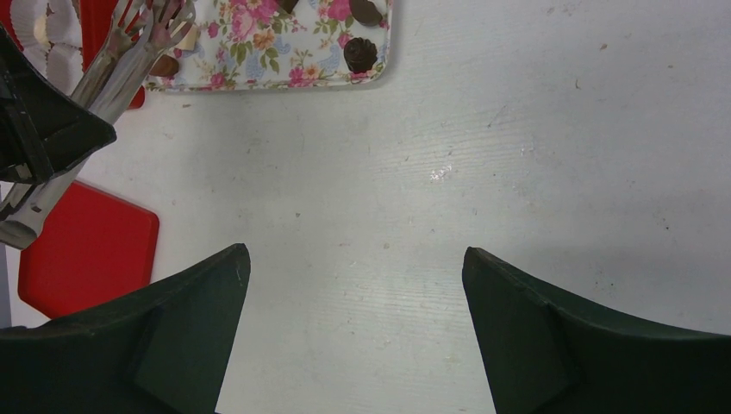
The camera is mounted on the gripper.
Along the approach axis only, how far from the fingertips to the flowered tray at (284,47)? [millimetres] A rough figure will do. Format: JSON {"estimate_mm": 263}
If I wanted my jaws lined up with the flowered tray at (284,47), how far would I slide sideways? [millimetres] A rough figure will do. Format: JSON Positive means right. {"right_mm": -71}
